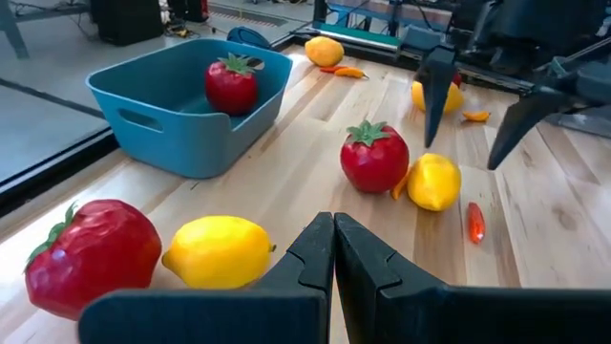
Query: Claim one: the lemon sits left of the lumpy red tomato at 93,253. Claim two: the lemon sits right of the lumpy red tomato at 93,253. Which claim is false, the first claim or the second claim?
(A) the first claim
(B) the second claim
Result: A
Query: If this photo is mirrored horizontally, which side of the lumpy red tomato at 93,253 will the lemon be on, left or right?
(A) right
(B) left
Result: B
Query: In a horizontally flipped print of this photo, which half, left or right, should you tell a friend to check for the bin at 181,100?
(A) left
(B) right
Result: B
